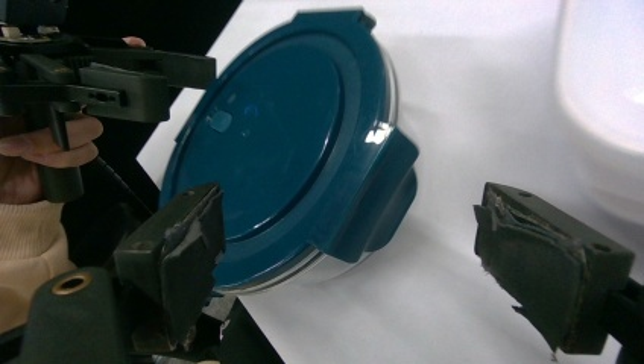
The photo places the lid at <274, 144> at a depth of 5.8 in.
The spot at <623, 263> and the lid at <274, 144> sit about 4.7 in from each other.
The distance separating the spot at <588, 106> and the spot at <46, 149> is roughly 11.8 in.
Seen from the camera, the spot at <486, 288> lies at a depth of 5.4 in.
